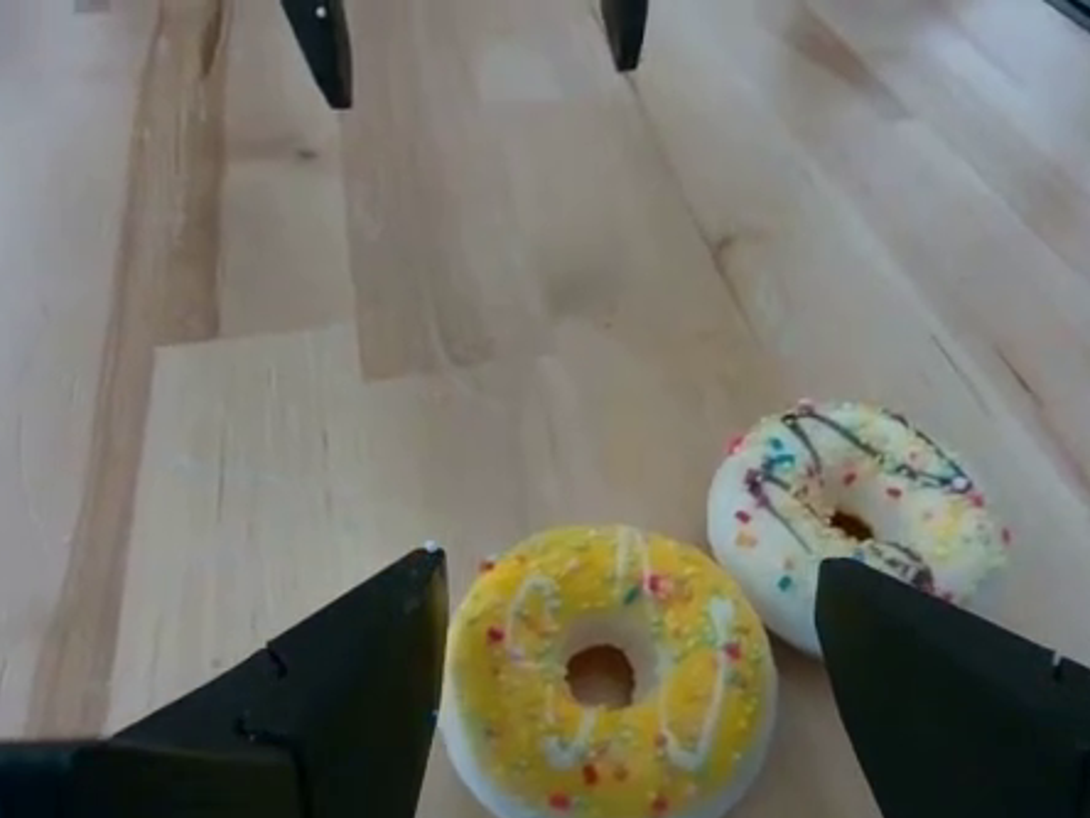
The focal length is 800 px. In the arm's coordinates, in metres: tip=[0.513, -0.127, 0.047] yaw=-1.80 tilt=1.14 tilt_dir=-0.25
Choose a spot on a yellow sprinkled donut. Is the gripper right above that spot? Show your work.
Yellow sprinkled donut: pixel (605, 684)
Going straight down, the gripper lands at: (640, 619)
Gap right in the picture ≈ -0.005 m
Gap up in the picture ≈ -0.006 m
Picture right, in the arm's axes = (cos(yaw), sin(yaw)) = (cos(-1.80), sin(-1.80)) = (-0.227, -0.974)
Picture up, in the arm's axes = (-sin(yaw), cos(yaw)) = (0.974, -0.227)
Move = gap right × picture right + gap up × picture up = -0.005 × (-0.227, -0.974) + (-0.006) × (0.974, -0.227) = (-0.005, 0.006) m
Goal = tip + move = (0.513, -0.127) + (-0.005, 0.006) = (0.508, -0.121) m
Distance to move = √((-0.005)² + 0.006²) = 0.008 m
Lined up (within 0.02 m)? 0.008 < 0.02, so yes
